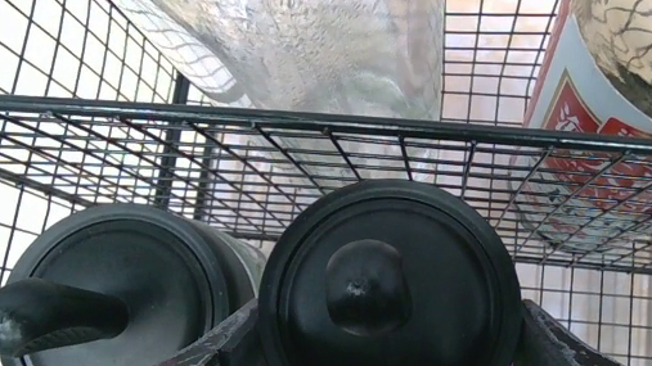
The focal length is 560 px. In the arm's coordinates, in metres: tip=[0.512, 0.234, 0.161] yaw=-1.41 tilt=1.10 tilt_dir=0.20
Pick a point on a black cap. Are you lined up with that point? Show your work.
Black cap: at (390, 260)
Where the gripper would land, going straight down: (395, 311)
Error right in the image ≈ 0.003 m
Error up in the image ≈ 0.005 m
Image right, in the arm's axes = (cos(yaw), sin(yaw)) = (cos(-1.41), sin(-1.41)) = (0.160, -0.987)
Image up, in the arm's axes = (-sin(yaw), cos(yaw)) = (0.987, 0.160)
Move = error right × image right + error up × image up = 0.003 × (0.160, -0.987) + 0.005 × (0.987, 0.160) = (0.005, -0.002) m
Goal = tip + move = (0.512, 0.234) + (0.005, -0.002) = (0.517, 0.232) m
Length of the move = √(0.005² + (-0.002)²) = 0.005 m
Lined up (within 0.02 m)? 0.005 < 0.02, so yes
